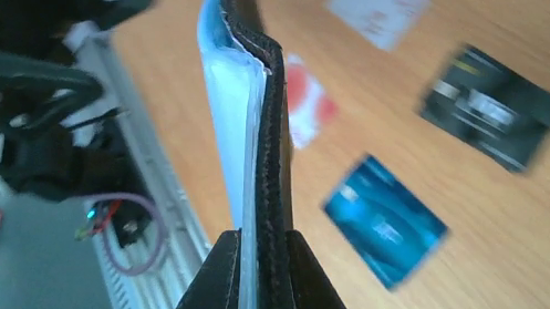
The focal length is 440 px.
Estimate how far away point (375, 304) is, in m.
0.31
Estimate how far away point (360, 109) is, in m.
0.36
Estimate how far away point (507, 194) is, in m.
0.27
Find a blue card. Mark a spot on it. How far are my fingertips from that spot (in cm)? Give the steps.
Where the fingertips would meet: at (260, 253), depth ≈ 9.5 cm
Blue card: at (392, 229), depth ≈ 31.8 cm
Ahead = object depth − fingertip depth = 31.8 − 9.5 = 22.3 cm
Right of the fingertips ≈ 9.8 cm
Down from the fingertips ≈ 6.2 cm
Total distance = √(ahead² + right² + down²) = √(22.3² + 9.8² + 6.2²) = 25.1 cm
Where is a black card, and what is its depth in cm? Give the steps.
Position in the image: (488, 106)
Edges: (441, 76), (543, 138)
Size in pixels = √((543 − 441)² + (138 − 76)²) = 119 px
Actual size ≈ 7.8 cm
Depth = focal length × actual size / size in pixels = 440 × 7.8 / 119 = 28.8 cm
